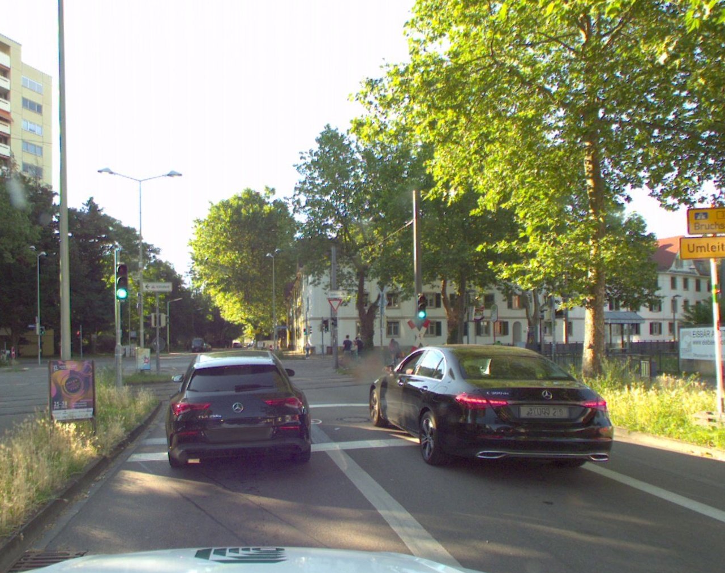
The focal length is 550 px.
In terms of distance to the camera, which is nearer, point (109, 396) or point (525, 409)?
point (525, 409)

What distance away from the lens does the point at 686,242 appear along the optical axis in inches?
390

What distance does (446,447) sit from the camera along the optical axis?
249 inches

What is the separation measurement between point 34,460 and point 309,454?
3134 millimetres

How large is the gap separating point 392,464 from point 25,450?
4.28 m

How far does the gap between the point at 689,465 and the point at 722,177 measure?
1266 centimetres

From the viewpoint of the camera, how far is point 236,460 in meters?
5.65

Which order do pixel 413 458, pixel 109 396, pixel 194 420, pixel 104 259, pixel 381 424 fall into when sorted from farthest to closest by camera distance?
pixel 104 259, pixel 109 396, pixel 381 424, pixel 413 458, pixel 194 420

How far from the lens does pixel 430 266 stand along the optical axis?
1507 inches

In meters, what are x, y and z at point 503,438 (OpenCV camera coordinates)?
(1.35, 1.53, 5.92)

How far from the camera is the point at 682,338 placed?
26503 millimetres

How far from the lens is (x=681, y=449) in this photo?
28.8 ft

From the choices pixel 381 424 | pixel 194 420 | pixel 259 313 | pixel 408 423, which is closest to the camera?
pixel 194 420

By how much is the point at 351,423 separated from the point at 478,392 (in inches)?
163

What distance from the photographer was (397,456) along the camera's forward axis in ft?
23.7

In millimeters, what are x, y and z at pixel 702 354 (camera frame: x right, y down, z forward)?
(12635, 2775, 24957)

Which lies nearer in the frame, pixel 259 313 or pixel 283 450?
pixel 283 450

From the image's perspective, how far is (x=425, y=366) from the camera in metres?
7.69

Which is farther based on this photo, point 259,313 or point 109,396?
point 259,313

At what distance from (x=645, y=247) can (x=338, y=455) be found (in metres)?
11.0

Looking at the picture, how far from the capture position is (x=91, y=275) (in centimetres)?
5662

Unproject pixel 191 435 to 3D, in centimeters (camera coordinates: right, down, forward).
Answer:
(-187, 158, 559)

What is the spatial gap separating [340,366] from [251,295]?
38.0 metres
